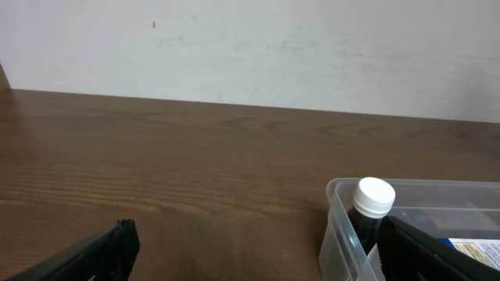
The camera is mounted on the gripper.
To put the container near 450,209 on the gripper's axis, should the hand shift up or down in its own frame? Down
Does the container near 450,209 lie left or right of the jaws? Right
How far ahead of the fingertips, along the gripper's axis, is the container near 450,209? 13.9 centimeters
